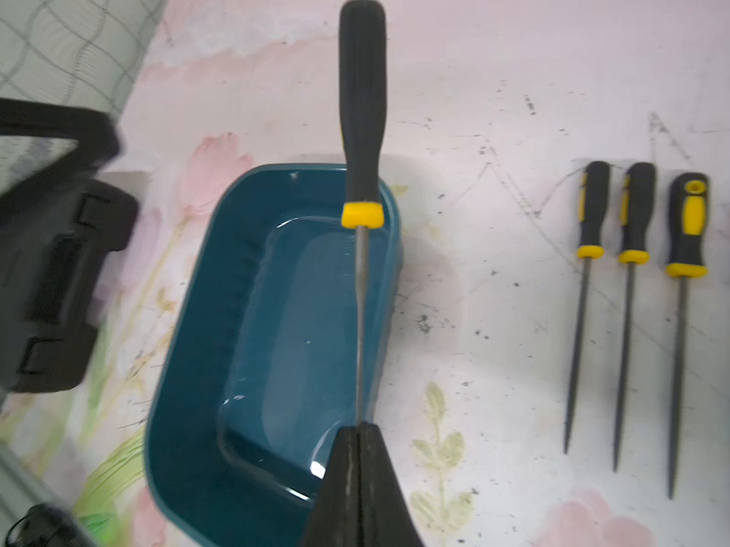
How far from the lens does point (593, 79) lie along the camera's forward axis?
24.2 centimetres

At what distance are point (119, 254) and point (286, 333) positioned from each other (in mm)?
289

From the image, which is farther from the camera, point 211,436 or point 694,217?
point 211,436

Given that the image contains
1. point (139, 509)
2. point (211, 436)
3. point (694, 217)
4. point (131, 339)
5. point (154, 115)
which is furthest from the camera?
point (154, 115)

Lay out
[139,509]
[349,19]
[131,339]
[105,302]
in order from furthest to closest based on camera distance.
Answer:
[105,302]
[131,339]
[139,509]
[349,19]

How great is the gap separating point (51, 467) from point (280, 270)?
35.6 centimetres

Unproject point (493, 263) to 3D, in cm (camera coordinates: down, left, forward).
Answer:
(-0.7, -9.7, 23.5)

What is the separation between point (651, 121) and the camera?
22.2 centimetres

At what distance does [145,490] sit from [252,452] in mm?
133

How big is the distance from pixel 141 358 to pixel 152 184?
21.7cm

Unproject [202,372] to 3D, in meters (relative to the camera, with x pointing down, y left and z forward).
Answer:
(0.078, 0.139, 0.258)

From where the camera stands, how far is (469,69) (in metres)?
0.281

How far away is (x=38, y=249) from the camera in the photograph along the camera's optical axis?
0.346 metres

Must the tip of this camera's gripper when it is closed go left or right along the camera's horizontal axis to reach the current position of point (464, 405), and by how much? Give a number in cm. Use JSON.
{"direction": "right", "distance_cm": 7.2}

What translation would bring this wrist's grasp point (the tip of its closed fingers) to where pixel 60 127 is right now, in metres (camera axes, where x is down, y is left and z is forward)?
(-0.100, 0.111, 0.013)

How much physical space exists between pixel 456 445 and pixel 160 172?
0.459 meters

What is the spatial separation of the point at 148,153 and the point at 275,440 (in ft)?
1.349

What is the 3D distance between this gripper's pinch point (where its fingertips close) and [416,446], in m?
0.148

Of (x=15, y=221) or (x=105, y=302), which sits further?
(x=105, y=302)

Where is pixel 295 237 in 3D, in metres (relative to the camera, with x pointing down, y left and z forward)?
(-0.033, 0.068, 0.297)

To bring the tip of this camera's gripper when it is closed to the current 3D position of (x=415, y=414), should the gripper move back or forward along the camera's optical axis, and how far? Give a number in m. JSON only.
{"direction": "forward", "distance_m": 0.132}

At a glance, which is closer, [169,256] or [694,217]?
[694,217]

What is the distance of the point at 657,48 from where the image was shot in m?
0.232

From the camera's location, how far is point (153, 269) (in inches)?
14.31

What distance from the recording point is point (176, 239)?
0.362 metres

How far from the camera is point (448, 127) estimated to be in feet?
0.899

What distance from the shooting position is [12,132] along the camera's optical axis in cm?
10.4
